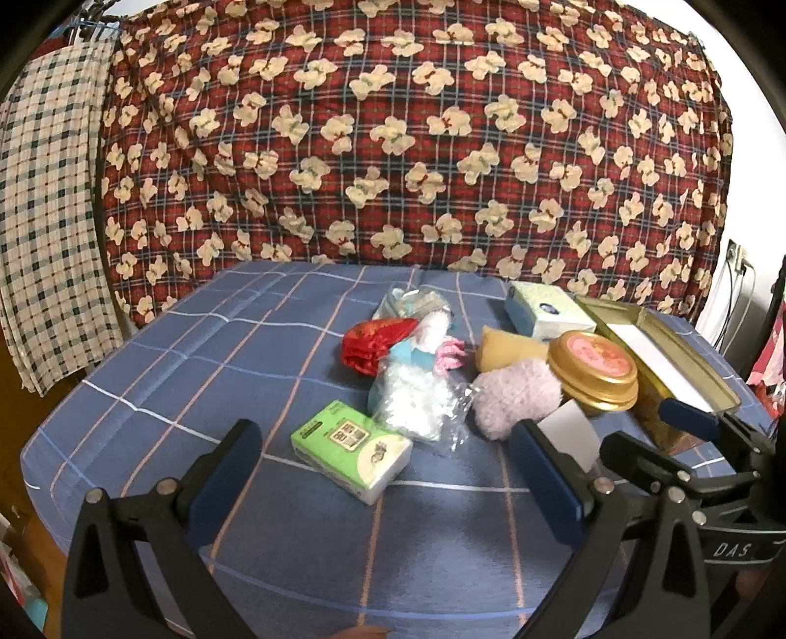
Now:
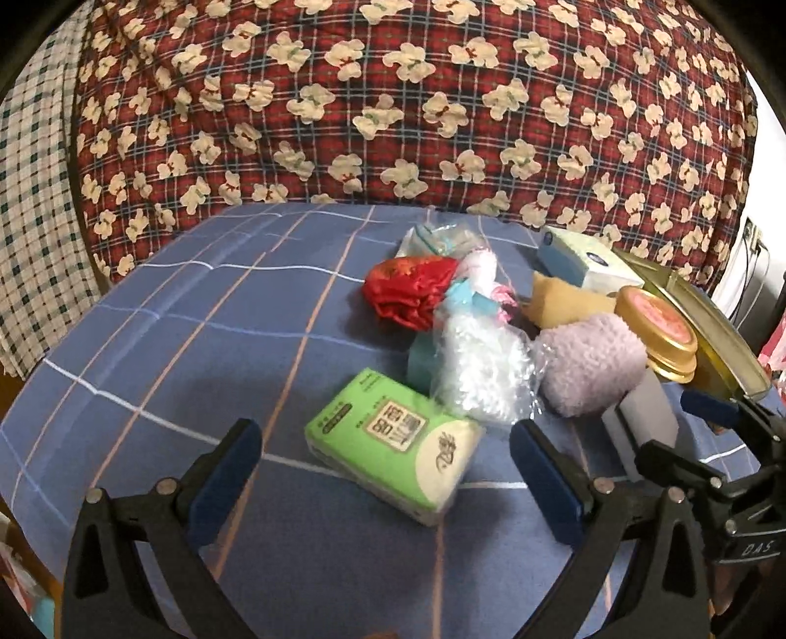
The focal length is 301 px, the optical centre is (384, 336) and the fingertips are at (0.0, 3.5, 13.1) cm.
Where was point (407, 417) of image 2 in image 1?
[357, 431]
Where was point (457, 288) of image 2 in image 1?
[399, 346]
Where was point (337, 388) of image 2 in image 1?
[315, 413]
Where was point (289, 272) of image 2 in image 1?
[289, 328]
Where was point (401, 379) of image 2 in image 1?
[360, 408]
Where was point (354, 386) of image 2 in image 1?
[326, 411]
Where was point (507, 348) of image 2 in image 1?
[433, 387]
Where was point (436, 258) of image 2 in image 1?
[397, 320]
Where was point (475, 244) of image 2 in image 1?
[438, 304]
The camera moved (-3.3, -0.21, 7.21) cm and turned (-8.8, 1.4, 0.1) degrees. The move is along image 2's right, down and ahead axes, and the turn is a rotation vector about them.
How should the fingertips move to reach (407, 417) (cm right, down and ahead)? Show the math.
Match in image 1: (357, 431)
Lens distortion: small
With the camera's turn undone = (357, 431) rotated by (8.8, -1.4, -0.1) degrees = (351, 382)
Disparity in x = 351 - 407 = -56 px
Pixels from centre = 351 - 384 = -33 px
Depth = (focal length * move right - pixels from centre * move ahead) / disparity = (301 * (-3.3) - (-33) * 7.21) / (-56) = (-993.3 - (-237.93)) / (-56) = -755.37 / (-56) = 13.5 cm
Right of the camera ≈ 1.1 cm
Down from the camera ≈ 3.8 cm
Offset = (right, down, depth) - fingertips = (1.1, 3.8, 13.5) - (0.0, 3.5, 13.1) = (1.1, 0.3, 0.4) cm
Between the fingers? yes
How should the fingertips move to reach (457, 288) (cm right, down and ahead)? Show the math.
Match in image 1: (399, 346)
Lens distortion: small
With the camera's turn undone = (399, 346) rotated by (8.8, -1.4, -0.1) degrees = (392, 300)
Disparity in x = 392 - 457 = -65 px
Pixels from centre = 392 - 384 = 8 px
Depth = (focal length * move right - pixels from centre * move ahead) / disparity = (301 * (-3.3) - 8 * 7.21) / (-65) = (-993.3 - 57.68) / (-65) = -1050.98 / (-65) = 16.2 cm
Right of the camera = (x - centre x) * depth / focal length = (457 - 384) * 16.2 / 301 = 3.9 cm
Down from the camera = (y - centre y) * depth / focal length = (288 - 336) * 16.2 / 301 = -2.6 cm
Offset = (right, down, depth) - fingertips = (3.9, -2.6, 16.2) - (0.0, 3.5, 13.1) = (3.9, -6.1, 3.1) cm
Between the fingers? no
